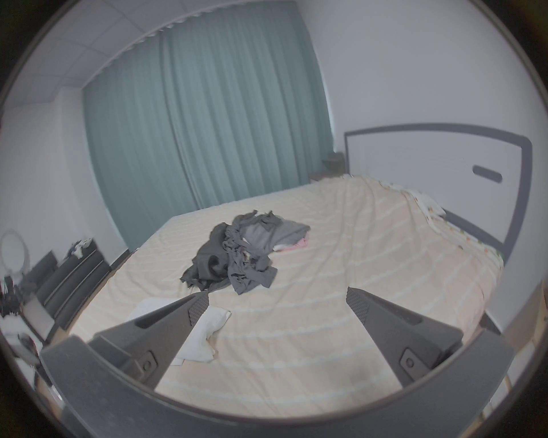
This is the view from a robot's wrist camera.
Depth to point x=282, y=158, please. Round it. approx. 1.6 metres
What's the camera depth reading for point x=267, y=168? Round it. approx. 1.6 metres
At what distance from the camera does point x=263, y=109 appear? Round it. approx. 1.4 metres
distance camera point x=315, y=145
Round it. approx. 1.6 metres
